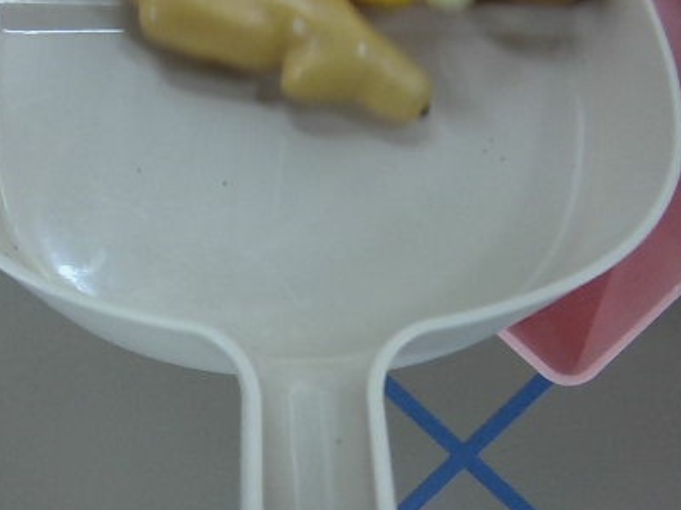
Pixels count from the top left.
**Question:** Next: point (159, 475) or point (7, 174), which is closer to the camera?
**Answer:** Point (7, 174)

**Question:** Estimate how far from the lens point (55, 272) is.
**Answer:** Around 8.6 inches

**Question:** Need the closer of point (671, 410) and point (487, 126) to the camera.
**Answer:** Point (487, 126)

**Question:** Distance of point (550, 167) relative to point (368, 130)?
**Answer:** Around 2.3 inches

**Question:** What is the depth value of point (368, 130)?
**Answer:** Around 10.3 inches

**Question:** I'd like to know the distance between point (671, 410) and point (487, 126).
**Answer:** Around 9.8 inches

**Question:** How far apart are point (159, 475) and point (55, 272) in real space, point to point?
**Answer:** Around 11.3 inches

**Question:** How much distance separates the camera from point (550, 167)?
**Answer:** Around 10.0 inches

